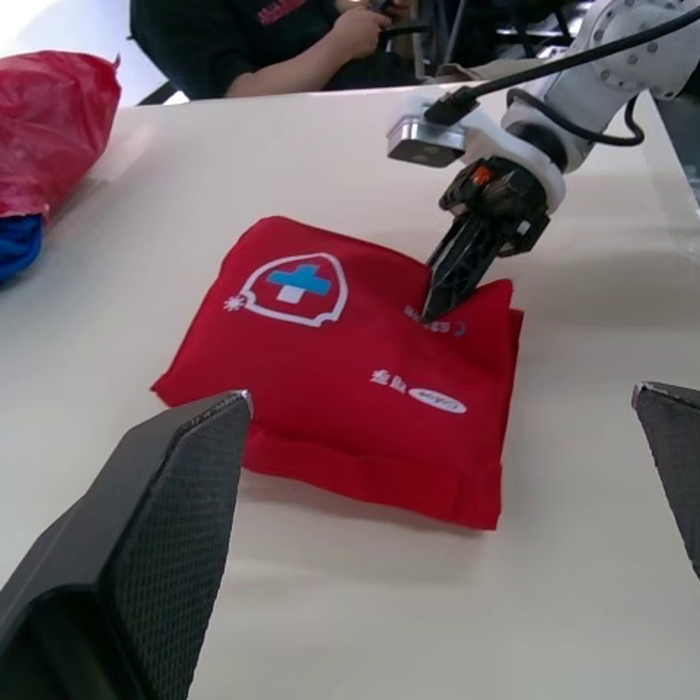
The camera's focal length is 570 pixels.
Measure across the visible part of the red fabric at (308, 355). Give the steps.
Actual size ≈ 18.0 cm
Edges: (192, 323), (506, 410)
Size in pixels = √((506 − 192)² + (410 − 323)²) = 326 px
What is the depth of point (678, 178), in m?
0.474
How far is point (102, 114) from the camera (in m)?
0.584
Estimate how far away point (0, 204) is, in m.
0.453
